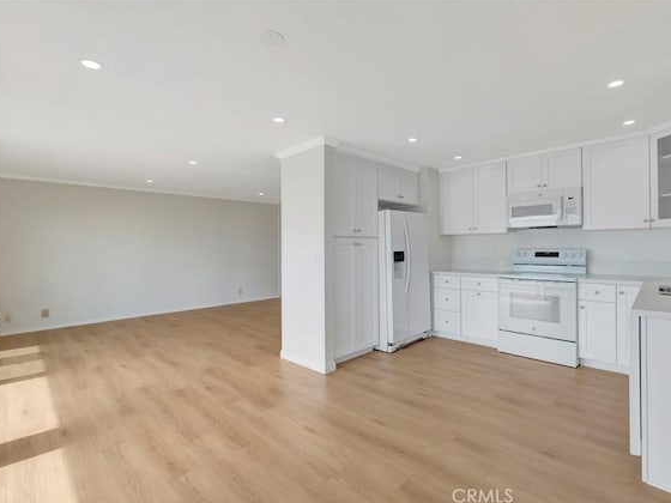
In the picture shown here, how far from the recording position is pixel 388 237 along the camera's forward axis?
13.0 ft

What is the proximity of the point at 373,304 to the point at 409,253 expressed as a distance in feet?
2.60

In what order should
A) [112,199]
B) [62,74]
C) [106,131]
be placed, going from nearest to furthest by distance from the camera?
[62,74] < [106,131] < [112,199]

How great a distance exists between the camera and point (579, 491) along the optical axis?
1681 mm

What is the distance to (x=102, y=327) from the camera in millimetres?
5563

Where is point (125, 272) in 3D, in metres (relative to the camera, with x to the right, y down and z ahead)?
(-3.79, 0.38, 6.19)

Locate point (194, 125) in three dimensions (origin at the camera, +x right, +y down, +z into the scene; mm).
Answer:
(-1228, -1110, 2976)

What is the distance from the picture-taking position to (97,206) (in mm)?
5886

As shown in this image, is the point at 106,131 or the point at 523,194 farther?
the point at 523,194

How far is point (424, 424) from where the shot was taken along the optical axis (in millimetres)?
2370

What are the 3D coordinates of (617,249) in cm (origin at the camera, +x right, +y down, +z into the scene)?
(314, -2, 360)

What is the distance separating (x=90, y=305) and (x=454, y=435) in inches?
242

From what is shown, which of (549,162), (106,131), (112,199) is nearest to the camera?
(106,131)

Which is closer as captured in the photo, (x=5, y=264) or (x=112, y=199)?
(x=5, y=264)

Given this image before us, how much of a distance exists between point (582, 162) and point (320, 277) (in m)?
3.08

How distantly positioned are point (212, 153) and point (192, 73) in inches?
76.1

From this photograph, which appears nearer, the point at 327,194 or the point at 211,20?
the point at 211,20

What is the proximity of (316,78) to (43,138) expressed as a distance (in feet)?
9.66

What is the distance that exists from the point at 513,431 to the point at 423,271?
7.82ft

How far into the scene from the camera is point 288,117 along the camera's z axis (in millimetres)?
2800

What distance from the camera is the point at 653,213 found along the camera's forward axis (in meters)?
3.13

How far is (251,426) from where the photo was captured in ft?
7.96

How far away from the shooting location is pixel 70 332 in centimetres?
528
